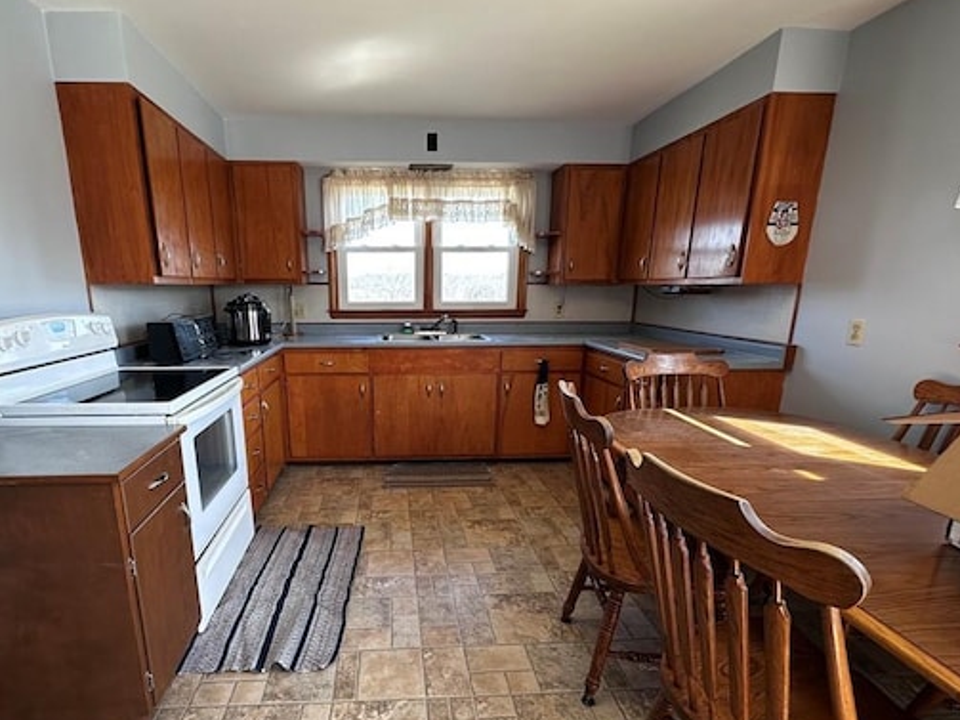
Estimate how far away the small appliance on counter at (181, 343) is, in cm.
259.4
